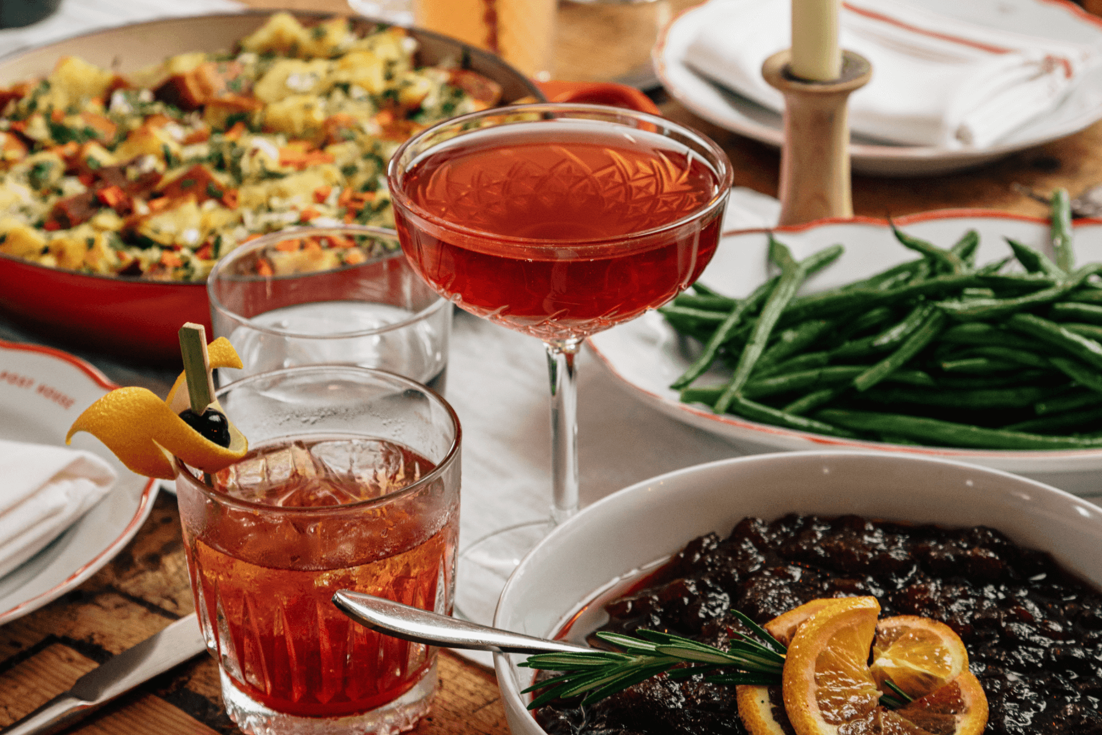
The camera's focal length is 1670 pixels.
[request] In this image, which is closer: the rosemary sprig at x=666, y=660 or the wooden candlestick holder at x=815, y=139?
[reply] the rosemary sprig
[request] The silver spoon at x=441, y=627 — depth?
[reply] about 43.2 cm
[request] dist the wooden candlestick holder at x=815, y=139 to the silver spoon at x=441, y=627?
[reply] about 34.2 cm
